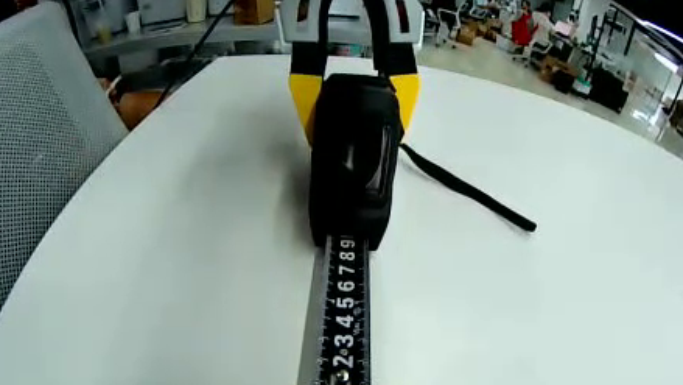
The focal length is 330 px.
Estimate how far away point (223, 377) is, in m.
0.136
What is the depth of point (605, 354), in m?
0.154
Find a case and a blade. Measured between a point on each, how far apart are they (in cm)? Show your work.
Case: at (357, 175), depth ≈ 16.3 cm
Blade: at (341, 315), depth ≈ 14.6 cm
Offset across the image ≈ 6.7 cm
Depth offset = 16.3 - 14.6 = 1.7 cm
Distance = sqrt(offset across the image^2 + depth offset^2) = sqrt(6.7^2 + 1.7^2) = 6.9 cm
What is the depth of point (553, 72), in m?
3.538
